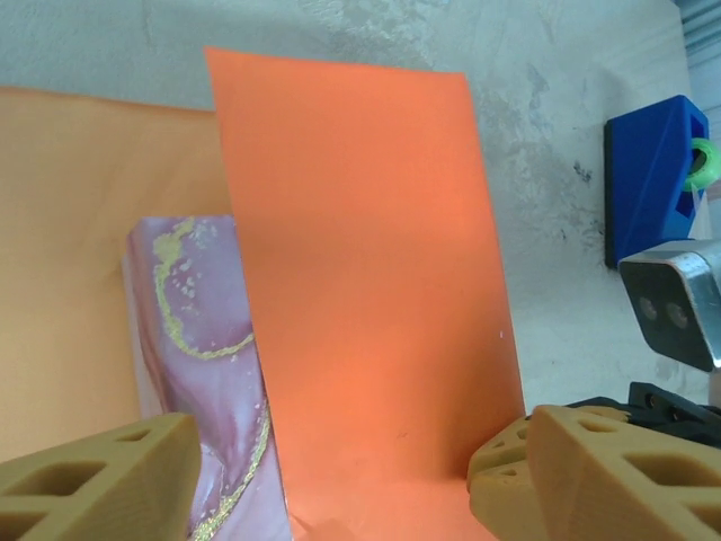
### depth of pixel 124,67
18.6cm

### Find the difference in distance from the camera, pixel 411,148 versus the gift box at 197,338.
5.2cm

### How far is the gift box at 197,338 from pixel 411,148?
10.8cm

